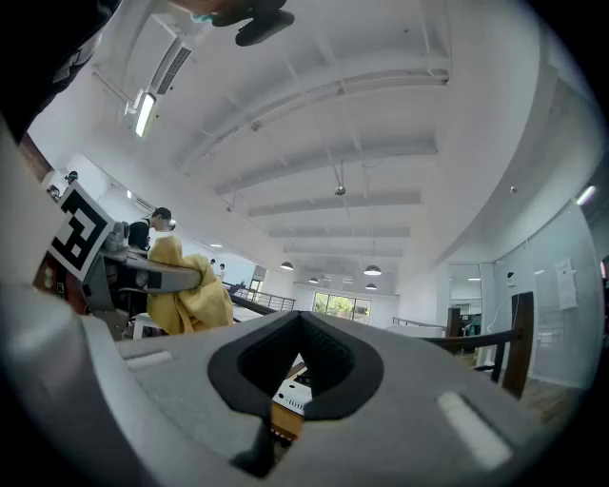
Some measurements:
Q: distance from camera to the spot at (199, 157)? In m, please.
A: 2.673 meters
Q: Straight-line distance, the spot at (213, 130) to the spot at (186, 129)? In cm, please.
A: 70.5 centimeters
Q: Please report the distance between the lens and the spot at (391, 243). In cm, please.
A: 466.5 centimeters
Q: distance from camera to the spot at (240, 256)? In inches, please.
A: 225.5 inches
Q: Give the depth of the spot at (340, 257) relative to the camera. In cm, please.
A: 602.8 centimeters
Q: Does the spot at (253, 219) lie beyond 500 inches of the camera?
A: Nope
